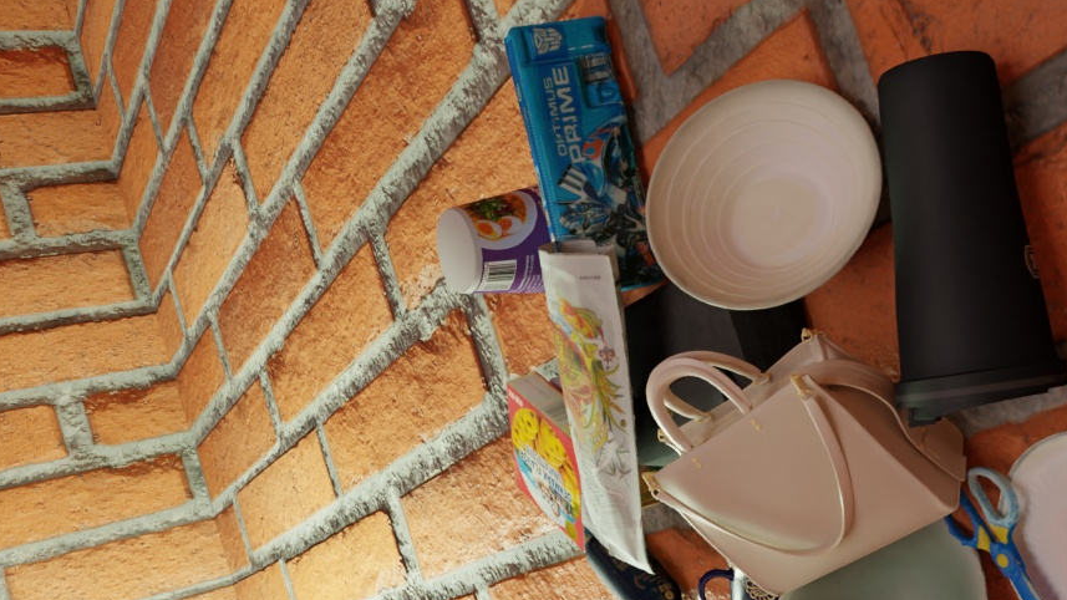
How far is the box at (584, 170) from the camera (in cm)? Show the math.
Edges: (560, 21), (622, 289)
True span ≈ 25.2 cm
Apparent span = sqrt((622 - 560)^2 + (289 - 21)^2) = 275 px
Focal length ≈ 1140 px
Depth = focal length * true span / apparent span = 1140 * 25.2 / 275 = 104.5 cm
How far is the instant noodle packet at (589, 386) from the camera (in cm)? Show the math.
Edges: (574, 240), (618, 558)
True span ≈ 27.0 cm
Apparent span = sqrt((618 - 574)^2 + (558 - 240)^2) = 321 px
Depth = focal length * true span / apparent span = 1140 * 27.0 / 321 = 95.9 cm
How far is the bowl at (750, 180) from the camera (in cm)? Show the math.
Edges: (647, 191), (882, 191)
True span ≈ 17.2 cm
Apparent span = 882 - 647 = 235 px
Depth = focal length * true span / apparent span = 1140 * 17.2 / 235 = 83.4 cm
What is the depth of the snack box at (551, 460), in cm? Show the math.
Edges: (538, 372), (572, 540)
True span ≈ 18.1 cm
Apparent span = sqrt((572 - 538)^2 + (540 - 372)^2) = 171 px
Depth = focal length * true span / apparent span = 1140 * 18.1 / 171 = 120.7 cm
